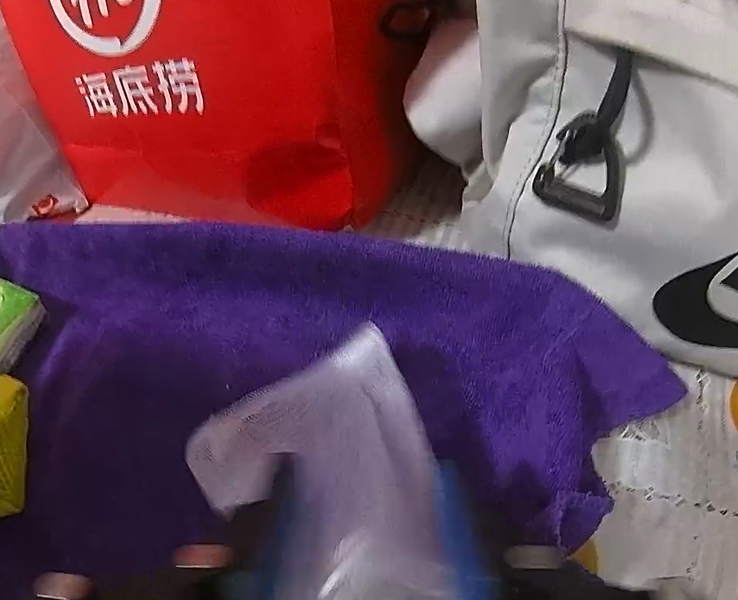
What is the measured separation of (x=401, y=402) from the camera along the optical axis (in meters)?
0.151

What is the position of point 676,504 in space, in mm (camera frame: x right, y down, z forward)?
(124, 78, 146)

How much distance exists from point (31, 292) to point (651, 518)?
314 mm

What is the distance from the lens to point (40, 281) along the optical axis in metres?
0.228

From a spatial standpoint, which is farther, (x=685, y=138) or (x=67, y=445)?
(x=67, y=445)

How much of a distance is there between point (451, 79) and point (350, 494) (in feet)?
0.550

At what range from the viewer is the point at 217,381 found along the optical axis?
7.48 inches

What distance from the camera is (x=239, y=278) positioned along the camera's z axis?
0.687 ft

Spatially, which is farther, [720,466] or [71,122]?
[71,122]

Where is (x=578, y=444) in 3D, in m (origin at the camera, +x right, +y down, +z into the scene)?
(0.065, 0.044, 0.131)

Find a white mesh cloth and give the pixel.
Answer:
(329,432)

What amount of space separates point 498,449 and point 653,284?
8.8 cm

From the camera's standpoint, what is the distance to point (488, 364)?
0.174 m

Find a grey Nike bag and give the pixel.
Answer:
[705,132]

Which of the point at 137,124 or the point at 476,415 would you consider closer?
the point at 476,415

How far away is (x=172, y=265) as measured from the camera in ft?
0.705

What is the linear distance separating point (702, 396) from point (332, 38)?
0.221 metres

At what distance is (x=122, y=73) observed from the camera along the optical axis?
0.197 m

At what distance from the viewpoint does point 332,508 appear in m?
0.127
